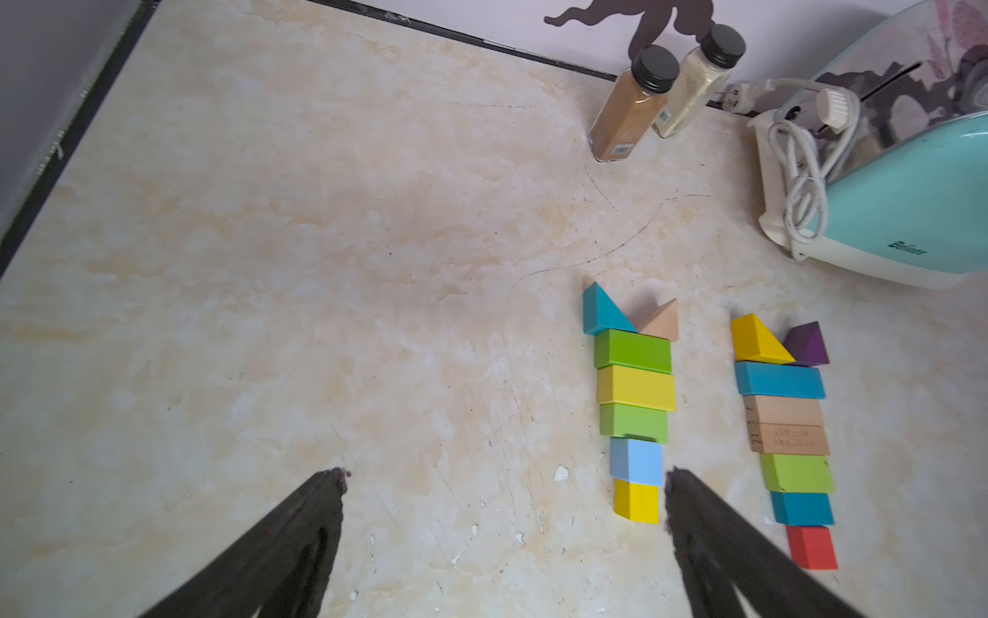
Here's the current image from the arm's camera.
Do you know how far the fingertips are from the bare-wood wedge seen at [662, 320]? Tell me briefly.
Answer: It measures 27.4 centimetres.
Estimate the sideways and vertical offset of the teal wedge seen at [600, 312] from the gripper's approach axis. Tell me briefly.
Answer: Move 9.4 centimetres to the right and 6.4 centimetres down.
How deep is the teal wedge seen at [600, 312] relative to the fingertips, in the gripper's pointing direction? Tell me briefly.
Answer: Still 20.8 centimetres.
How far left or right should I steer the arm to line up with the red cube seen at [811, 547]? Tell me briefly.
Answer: That's 27.1 centimetres to the right.
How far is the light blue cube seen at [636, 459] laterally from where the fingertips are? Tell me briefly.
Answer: Around 11.1 centimetres to the right.
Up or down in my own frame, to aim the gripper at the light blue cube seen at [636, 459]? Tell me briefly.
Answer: It's down in the gripper's frame.
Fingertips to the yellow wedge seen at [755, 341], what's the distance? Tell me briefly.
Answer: 35.4 centimetres, roughly.
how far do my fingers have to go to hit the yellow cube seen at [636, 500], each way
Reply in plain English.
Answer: 10.9 centimetres to the right, 16.7 centimetres down and 11.1 centimetres forward, gripper frame.
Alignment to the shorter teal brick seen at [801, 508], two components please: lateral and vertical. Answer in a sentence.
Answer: Move 27.1 centimetres to the right and 20.9 centimetres down to align with the shorter teal brick seen at [801, 508].
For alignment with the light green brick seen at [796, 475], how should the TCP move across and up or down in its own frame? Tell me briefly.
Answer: Go 27.3 centimetres to the right and 19.0 centimetres down.
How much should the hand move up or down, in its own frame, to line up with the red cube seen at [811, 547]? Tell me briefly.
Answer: Move 22.6 centimetres down.
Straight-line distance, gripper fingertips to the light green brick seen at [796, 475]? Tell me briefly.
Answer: Estimated at 36.5 centimetres.
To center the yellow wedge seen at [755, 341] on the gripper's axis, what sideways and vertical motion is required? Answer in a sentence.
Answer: The gripper should go 25.5 centimetres to the right and 10.3 centimetres down.
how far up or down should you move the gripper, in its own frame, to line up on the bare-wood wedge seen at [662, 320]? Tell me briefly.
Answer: Move the gripper 7.5 centimetres down.
